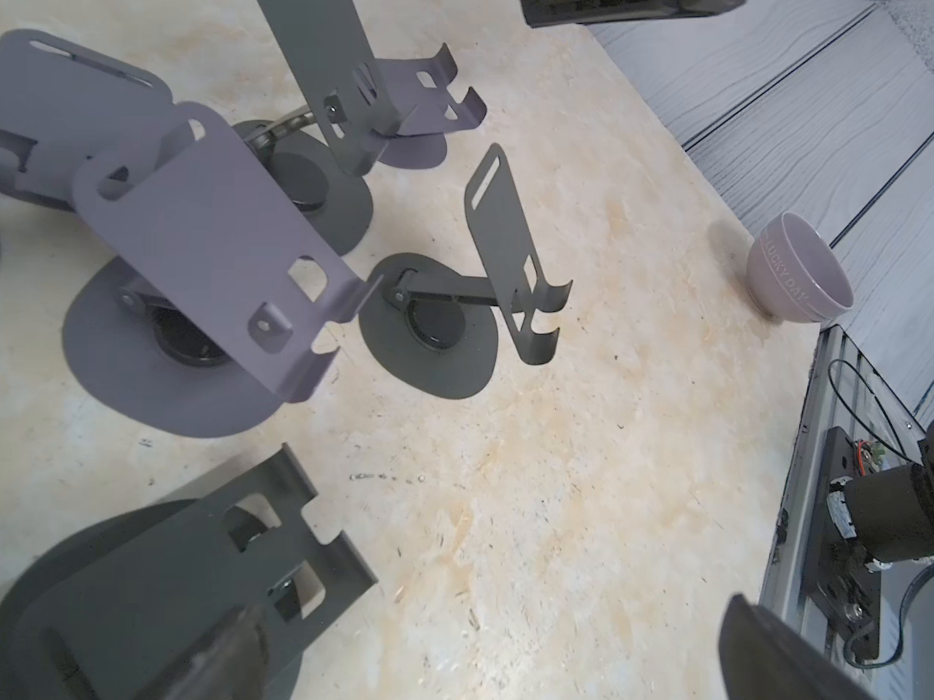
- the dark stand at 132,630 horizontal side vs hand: Left
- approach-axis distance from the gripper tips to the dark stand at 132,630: 2.5 cm
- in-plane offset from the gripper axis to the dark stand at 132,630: 9.8 cm to the left / 3.9 cm down
